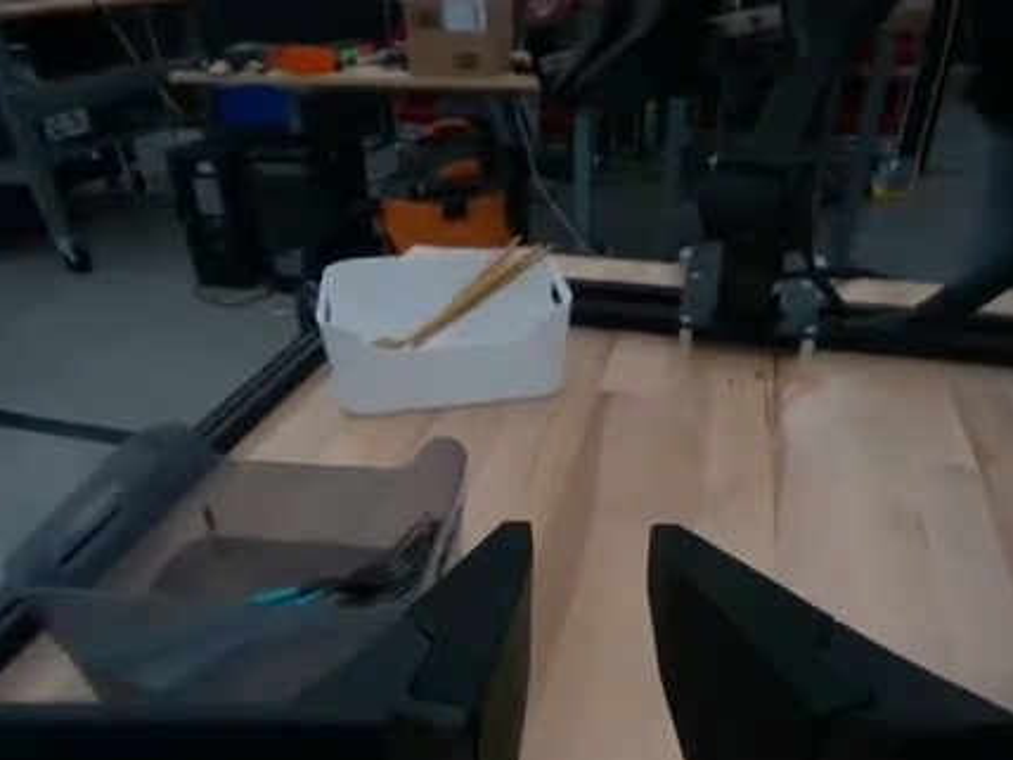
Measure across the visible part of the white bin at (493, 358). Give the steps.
Physical span ≈ 18.7 cm
Edges: (322, 339), (569, 315)
Apparent span = √((569 - 322)² + (339 - 315)²) = 248 px
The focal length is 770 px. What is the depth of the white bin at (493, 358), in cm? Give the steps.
Depth = focal length · physical span / apparent span = 770 · 18.7 / 248 = 58.1 cm
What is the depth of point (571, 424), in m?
0.588
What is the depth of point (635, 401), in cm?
61.4
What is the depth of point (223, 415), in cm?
57.0
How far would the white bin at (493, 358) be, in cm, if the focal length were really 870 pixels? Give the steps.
Depth = focal length · physical span / apparent span = 870 · 18.7 / 248 = 65.6 cm
